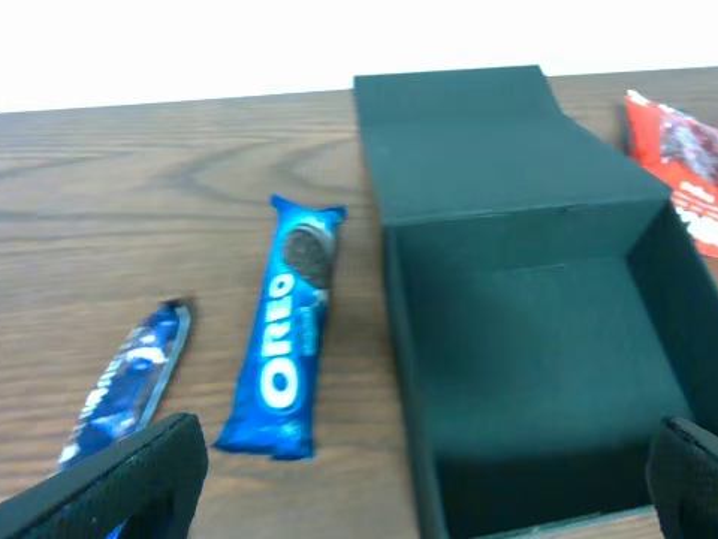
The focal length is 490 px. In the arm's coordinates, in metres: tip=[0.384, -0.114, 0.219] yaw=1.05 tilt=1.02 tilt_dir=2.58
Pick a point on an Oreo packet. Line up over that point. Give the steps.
Oreo packet: at (268, 427)
Spot straight below the gripper: (391, 530)
Offset right in the picture ≈ -0.075 m
Offset up in the picture ≈ 0.049 m
Picture right, in the arm's axes = (cos(yaw), sin(yaw)) = (cos(1.05), sin(1.05)) = (0.498, 0.867)
Picture up, in the arm's axes = (-sin(yaw), cos(yaw)) = (-0.867, 0.498)
Move = offset right · picture right + offset up · picture up = -0.075 · (0.498, 0.867) + 0.049 · (-0.867, 0.498) = (-0.080, -0.041) m
Target = tip + move = (0.384, -0.114) + (-0.080, -0.041) = (0.304, -0.155) m
Length of the move = √((-0.080)² + (-0.041)²) = 0.090 m
Lined up already (within 0.02 m)? 0.090 ≥ 0.02, so no
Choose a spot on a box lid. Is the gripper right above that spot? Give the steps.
Box lid: at (474, 147)
Spot straight below the gripper: (391, 530)
Offset right in the picture ≈ 0.054 m
Offset up in the picture ≈ 0.277 m
Picture right, in the arm's axes = (cos(yaw), sin(yaw)) = (cos(1.05), sin(1.05)) = (0.498, 0.867)
Picture up, in the arm's axes = (-sin(yaw), cos(yaw)) = (-0.867, 0.498)
Move = offset right · picture right + offset up · picture up = 0.054 · (0.498, 0.867) + 0.277 · (-0.867, 0.498) = (-0.213, 0.185) m
Target = tip + move = (0.384, -0.114) + (-0.213, 0.185) = (0.171, 0.071) m
Length of the move = √((-0.213)² + 0.185²) = 0.282 m
Lined up (within 0.02 m)? 0.282 ≥ 0.02, so no
